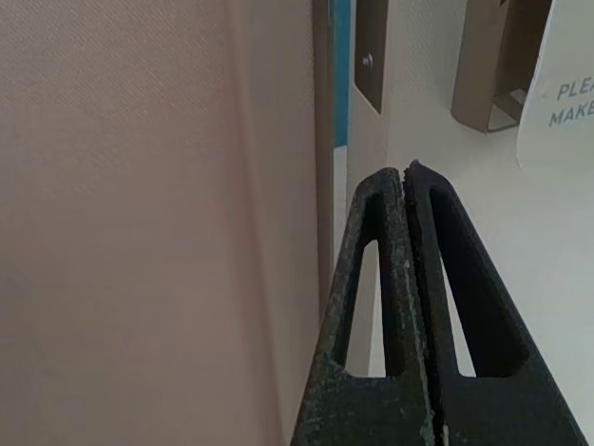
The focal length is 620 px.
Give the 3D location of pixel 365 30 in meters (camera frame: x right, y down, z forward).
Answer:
(0.029, -0.078, 0.250)

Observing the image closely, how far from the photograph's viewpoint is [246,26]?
10.28 inches

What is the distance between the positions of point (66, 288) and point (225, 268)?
8.5cm

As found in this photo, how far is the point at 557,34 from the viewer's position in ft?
0.660

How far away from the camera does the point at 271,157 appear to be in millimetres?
311

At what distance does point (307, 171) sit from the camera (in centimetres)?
31.9

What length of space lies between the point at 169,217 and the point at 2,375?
135 millimetres

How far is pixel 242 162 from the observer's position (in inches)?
12.57

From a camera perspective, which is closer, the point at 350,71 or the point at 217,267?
the point at 350,71

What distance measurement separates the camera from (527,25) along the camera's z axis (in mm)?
227

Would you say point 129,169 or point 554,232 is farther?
point 554,232

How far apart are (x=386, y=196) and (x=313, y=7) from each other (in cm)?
14.8

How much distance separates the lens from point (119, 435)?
432 millimetres

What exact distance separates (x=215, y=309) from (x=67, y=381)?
0.095 m

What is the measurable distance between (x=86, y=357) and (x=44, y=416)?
5.5cm

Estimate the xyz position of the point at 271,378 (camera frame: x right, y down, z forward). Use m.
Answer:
(-0.016, 0.111, 0.450)

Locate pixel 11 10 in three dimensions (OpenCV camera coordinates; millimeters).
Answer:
(-106, -80, 242)

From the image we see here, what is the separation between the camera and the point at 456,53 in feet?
0.845

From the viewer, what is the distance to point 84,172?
295 mm

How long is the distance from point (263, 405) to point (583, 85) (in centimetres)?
33.5
